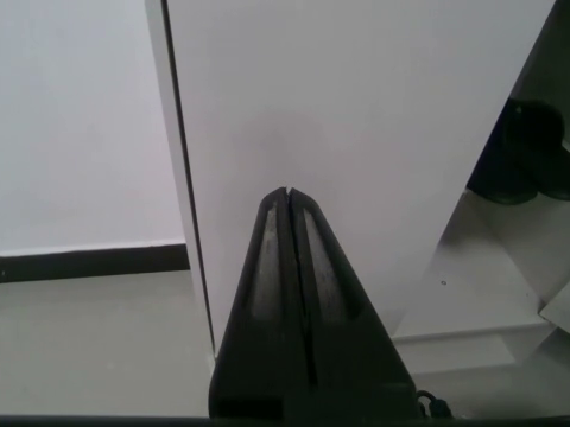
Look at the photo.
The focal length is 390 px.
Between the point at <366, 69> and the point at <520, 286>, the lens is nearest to the point at <366, 69>.
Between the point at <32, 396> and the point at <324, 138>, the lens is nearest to the point at <324, 138>.
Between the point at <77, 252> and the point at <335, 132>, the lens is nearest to the point at <335, 132>.
